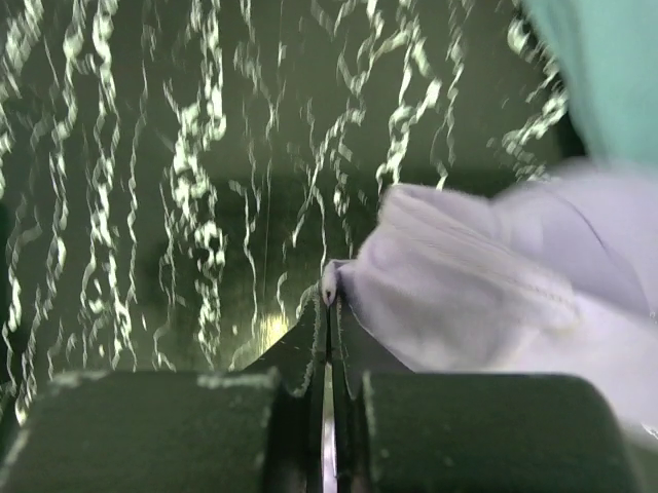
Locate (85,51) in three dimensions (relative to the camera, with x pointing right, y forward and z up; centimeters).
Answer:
(-28.6, 46.1, 23.1)

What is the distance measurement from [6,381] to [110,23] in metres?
0.422

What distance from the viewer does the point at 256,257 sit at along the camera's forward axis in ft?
1.295

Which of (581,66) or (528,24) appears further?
(528,24)

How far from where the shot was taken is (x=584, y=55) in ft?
0.999

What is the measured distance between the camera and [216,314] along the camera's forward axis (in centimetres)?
39.8

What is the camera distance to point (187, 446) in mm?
31

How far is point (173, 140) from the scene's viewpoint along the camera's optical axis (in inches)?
16.77

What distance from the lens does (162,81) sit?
1.428 feet

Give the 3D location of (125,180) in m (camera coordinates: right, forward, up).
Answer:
(-0.225, 0.434, 0.077)

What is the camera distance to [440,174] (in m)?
0.365

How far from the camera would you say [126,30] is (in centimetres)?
45.1

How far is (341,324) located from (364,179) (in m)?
0.283

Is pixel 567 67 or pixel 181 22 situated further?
pixel 181 22

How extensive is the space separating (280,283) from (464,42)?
28.4cm

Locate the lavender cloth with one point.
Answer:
(483, 298)

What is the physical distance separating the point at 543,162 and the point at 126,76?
441 millimetres

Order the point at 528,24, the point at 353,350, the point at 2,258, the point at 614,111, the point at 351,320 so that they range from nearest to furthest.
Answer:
1. the point at 353,350
2. the point at 351,320
3. the point at 614,111
4. the point at 528,24
5. the point at 2,258
